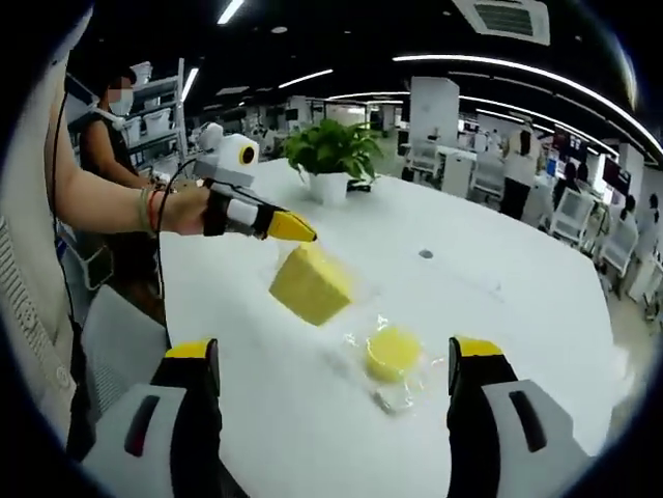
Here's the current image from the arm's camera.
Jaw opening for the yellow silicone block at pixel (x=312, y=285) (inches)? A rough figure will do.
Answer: 3 in or so.
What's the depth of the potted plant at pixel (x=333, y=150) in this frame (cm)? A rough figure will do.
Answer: Depth: 70 cm.
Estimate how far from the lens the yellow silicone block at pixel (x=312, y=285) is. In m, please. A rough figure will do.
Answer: That's 0.24 m.
